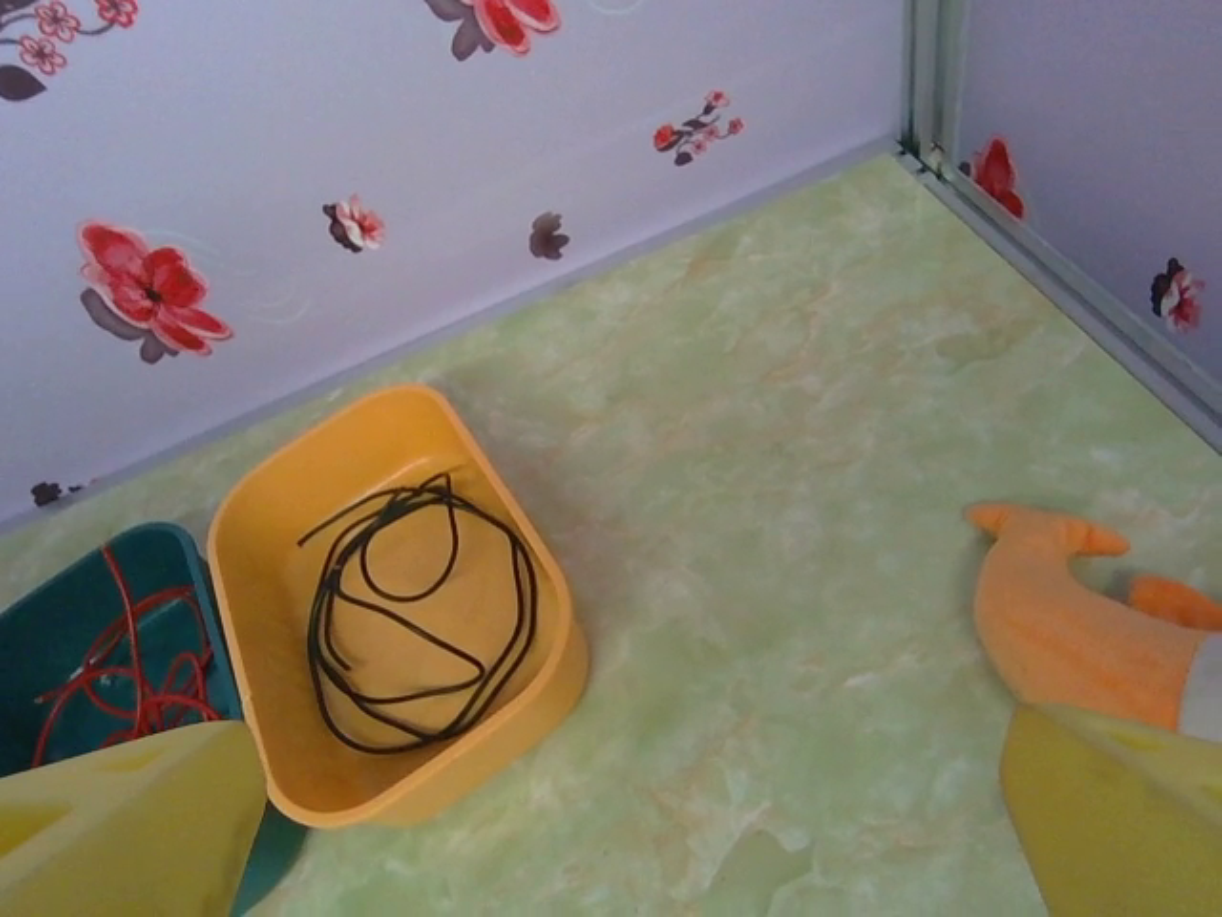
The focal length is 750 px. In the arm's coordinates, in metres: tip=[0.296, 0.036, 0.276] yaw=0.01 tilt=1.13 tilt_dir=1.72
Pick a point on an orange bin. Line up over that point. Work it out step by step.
Orange bin: pixel (249, 574)
Going straight down, the gripper lands: below the image
Gap right in the image ~ -0.300 m
Gap up in the image ~ 0.199 m
Image right, in the arm's axes = (cos(yaw), sin(yaw)) = (cos(0.01), sin(0.01)) = (1.000, 0.010)
Image up, in the arm's axes = (-sin(yaw), cos(yaw)) = (-0.010, 1.000)
Move = gap right * image right + gap up * image up = -0.300 * (1.000, 0.010) + 0.199 * (-0.010, 1.000) = (-0.302, 0.196) m
New position = tip + move = (0.296, 0.036) + (-0.302, 0.196) = (-0.006, 0.232) m
Distance to move = sqrt((-0.302)**2 + 0.196**2) = 0.360 m
Lined up already (within 0.02 m)? 0.360 >= 0.02, so no
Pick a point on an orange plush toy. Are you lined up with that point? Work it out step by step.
Orange plush toy: pixel (1070, 621)
Going straight down, the gripper lands: below the image
Gap right in the image ~ 0.114 m
Gap up in the image ~ 0.098 m
Image right, in the arm's axes = (cos(yaw), sin(yaw)) = (cos(0.01), sin(0.01)) = (1.000, 0.010)
Image up, in the arm's axes = (-sin(yaw), cos(yaw)) = (-0.010, 1.000)
Move = gap right * image right + gap up * image up = 0.114 * (1.000, 0.010) + 0.098 * (-0.010, 1.000) = (0.113, 0.099) m
New position = tip + move = (0.296, 0.036) + (0.113, 0.099) = (0.409, 0.135) m
Distance to move = sqrt(0.113**2 + 0.099**2) = 0.150 m
Lined up (within 0.02 m)? 0.150 >= 0.02, so no
